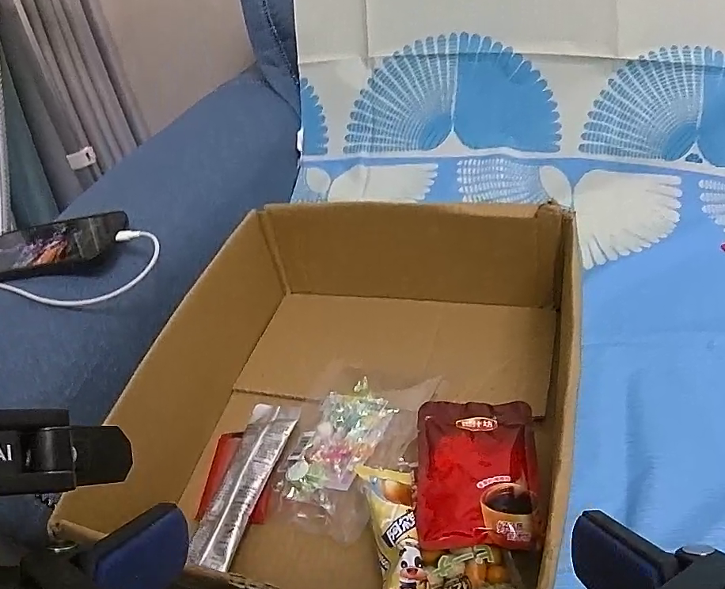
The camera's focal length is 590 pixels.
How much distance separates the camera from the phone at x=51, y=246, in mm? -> 486mm
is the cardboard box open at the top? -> Yes, the box is open at the top.
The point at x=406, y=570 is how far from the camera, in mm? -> 293mm
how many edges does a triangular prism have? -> A triangular prism has nine edges.
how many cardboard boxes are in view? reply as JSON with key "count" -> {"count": 1}
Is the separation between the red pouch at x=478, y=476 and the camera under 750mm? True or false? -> true
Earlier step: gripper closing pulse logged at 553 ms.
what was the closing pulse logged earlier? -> 553 ms
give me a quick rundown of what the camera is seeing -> An open cardboard box holds a few small packets, including shiny, clear and brightly coloured ones. It sits on a blue and white patterned cloth next to dark blue upholstery, where a device is plugged into a cable. Parts of the gripper show along the lower edges.
